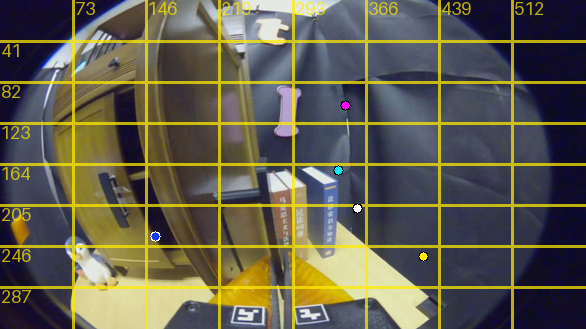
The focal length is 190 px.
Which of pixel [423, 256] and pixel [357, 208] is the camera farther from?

pixel [357, 208]

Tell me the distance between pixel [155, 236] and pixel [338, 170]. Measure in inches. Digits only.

41.0

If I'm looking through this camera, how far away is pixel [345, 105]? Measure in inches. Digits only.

41.1

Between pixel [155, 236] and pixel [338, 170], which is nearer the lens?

pixel [155, 236]

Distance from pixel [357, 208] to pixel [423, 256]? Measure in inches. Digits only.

22.6

